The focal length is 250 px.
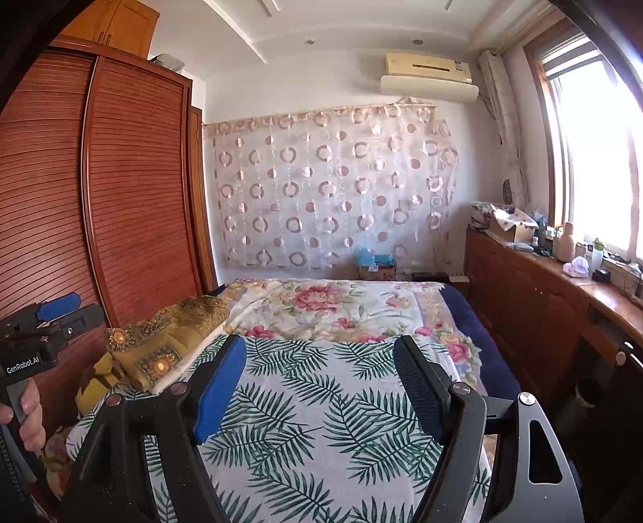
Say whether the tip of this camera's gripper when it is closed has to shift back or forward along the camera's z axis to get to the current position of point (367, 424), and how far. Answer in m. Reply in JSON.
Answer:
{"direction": "forward", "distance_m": 0.170}

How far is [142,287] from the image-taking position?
3.003 ft

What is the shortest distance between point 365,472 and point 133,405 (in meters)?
0.277

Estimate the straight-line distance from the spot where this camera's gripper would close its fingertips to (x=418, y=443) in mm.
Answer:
252

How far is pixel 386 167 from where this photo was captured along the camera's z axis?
184.2 cm

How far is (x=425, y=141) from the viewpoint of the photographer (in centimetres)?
170.0

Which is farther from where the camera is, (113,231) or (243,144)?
(243,144)

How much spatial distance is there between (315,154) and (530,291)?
1846mm

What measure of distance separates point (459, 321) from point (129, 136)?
5.533ft

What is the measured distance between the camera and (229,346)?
0.345ft

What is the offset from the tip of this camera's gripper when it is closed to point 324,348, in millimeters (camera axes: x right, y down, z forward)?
(9, 107, 357)

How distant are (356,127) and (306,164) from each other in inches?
20.54

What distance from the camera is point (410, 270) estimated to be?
2044mm

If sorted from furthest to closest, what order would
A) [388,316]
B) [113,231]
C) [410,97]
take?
1. [410,97]
2. [388,316]
3. [113,231]

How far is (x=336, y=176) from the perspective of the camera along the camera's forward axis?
76.14 inches

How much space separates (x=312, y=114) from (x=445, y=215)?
140.1 cm

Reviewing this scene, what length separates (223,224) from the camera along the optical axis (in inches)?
86.39

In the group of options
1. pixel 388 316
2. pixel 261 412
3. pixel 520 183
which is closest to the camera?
pixel 261 412

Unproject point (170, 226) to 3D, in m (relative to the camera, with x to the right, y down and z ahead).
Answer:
(-0.765, -0.252, 1.106)

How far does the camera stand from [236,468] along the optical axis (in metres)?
0.234

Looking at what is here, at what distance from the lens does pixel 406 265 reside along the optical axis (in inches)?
80.74

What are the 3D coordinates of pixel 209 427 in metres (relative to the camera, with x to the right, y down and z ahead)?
(-0.038, 0.052, 0.069)

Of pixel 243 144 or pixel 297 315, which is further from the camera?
pixel 243 144

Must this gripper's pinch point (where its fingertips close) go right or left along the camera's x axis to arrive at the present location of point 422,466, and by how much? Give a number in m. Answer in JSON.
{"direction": "right", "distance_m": 0.123}

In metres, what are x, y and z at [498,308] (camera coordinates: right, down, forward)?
(1.224, 0.222, 1.388)

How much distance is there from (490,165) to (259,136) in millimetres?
2043
